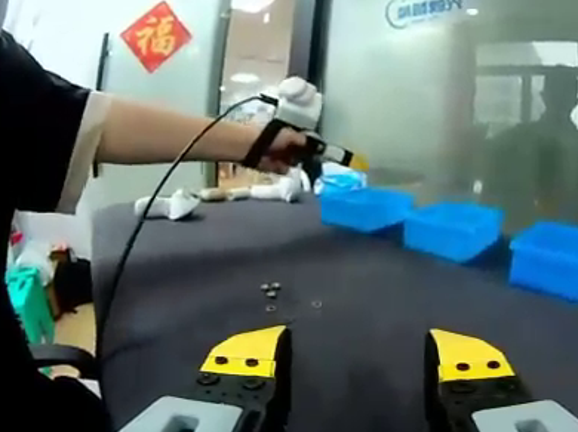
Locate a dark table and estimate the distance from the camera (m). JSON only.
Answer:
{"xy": [464, 323], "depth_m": 0.238}

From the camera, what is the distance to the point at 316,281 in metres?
0.346

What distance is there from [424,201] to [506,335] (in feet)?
1.847

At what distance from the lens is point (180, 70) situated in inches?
64.09

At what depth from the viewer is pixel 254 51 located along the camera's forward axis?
1.513 m

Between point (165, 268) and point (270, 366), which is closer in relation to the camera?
point (270, 366)

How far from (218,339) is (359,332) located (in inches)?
4.55

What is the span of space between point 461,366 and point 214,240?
1.431ft

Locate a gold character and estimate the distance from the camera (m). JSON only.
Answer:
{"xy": [156, 36], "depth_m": 1.497}

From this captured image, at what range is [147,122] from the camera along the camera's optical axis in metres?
0.369

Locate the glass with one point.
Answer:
[427, 9]

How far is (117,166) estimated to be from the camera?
1603mm

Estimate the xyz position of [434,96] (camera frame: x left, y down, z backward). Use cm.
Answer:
(-34.2, -28.6, -65.2)

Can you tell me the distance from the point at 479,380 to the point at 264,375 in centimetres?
6.0

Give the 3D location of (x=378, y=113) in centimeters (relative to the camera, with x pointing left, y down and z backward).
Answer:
(-24.3, -28.5, -80.9)

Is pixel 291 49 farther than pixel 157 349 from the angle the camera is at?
Yes

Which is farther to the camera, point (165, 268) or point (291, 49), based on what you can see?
point (291, 49)

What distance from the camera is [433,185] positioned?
0.699m

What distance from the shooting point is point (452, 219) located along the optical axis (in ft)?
1.626

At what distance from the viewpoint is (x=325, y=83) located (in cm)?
97.9
